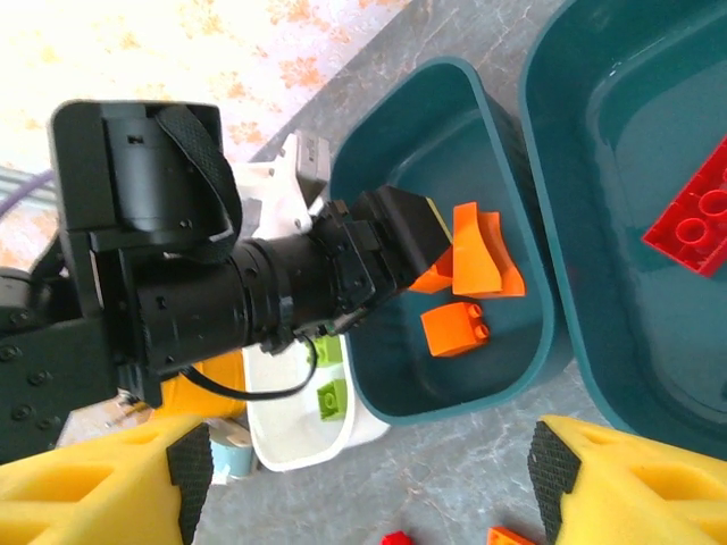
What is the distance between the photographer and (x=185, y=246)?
0.192 m

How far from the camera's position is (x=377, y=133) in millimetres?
378

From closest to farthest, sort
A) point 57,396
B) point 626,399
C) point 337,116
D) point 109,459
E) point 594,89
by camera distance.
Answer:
point 109,459 < point 57,396 < point 626,399 < point 594,89 < point 337,116

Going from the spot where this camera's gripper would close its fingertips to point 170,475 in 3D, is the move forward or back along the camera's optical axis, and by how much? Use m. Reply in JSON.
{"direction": "back", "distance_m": 0.017}

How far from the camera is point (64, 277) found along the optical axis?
18.8 centimetres

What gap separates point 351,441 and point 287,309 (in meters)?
0.156

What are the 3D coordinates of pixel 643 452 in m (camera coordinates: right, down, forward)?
(0.045, 0.030, 0.072)

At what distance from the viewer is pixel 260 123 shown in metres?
0.613

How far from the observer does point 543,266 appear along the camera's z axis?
0.228 m

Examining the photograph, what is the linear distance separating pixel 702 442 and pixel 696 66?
0.200 meters

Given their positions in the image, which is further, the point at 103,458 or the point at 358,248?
the point at 358,248

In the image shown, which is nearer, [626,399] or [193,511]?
[193,511]

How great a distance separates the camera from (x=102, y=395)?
17.6 centimetres

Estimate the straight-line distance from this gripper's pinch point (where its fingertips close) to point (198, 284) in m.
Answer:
0.135

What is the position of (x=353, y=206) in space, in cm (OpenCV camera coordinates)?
(-0.9, -3.8, 26.9)

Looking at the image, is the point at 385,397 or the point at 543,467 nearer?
the point at 543,467

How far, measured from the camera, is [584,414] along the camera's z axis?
0.266 m

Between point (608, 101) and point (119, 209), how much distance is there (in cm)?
28.0

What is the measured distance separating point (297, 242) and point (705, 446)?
0.702ft

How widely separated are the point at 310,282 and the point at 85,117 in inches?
4.86

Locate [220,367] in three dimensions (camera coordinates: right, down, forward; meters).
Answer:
(-0.187, 0.125, 0.563)

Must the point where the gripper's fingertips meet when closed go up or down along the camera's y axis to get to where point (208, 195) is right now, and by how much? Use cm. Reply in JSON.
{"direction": "up", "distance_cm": 6.7}

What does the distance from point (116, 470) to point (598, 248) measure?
255mm

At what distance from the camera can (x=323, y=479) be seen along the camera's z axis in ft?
1.447

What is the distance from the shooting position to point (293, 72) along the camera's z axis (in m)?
0.531

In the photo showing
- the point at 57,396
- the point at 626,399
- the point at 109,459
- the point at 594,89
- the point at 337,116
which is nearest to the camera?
the point at 109,459

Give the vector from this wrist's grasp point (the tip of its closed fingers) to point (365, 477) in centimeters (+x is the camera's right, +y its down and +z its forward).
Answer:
(-0.3, 15.2, 30.4)
